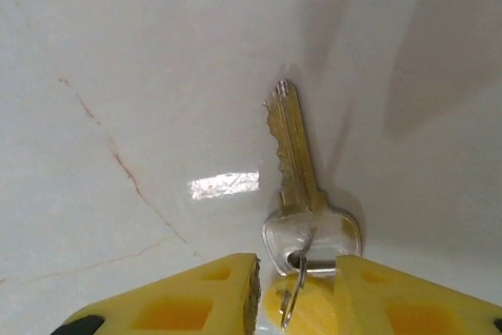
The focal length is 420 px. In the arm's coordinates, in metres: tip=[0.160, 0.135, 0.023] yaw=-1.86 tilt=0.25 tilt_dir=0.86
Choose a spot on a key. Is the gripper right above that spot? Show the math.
Key: pixel (292, 153)
Where the gripper would land: (308, 240)
Gap right in the picture ≈ -0.005 m
Gap up in the picture ≈ 0.025 m
Picture right, in the arm's axes = (cos(yaw), sin(yaw)) = (cos(-1.86), sin(-1.86)) = (-0.285, -0.958)
Picture up, in the arm's axes = (-sin(yaw), cos(yaw)) = (0.958, -0.285)
Move = gap right · picture right + gap up · picture up = -0.005 · (-0.285, -0.958) + 0.025 · (0.958, -0.285) = (0.025, -0.002) m
Target = tip + move = (0.160, 0.135) + (0.025, -0.002) = (0.185, 0.133) m
Distance to move = √(0.025² + (-0.002)²) = 0.025 m
Lined up (within 0.02 m)? 0.025 ≥ 0.02, so no
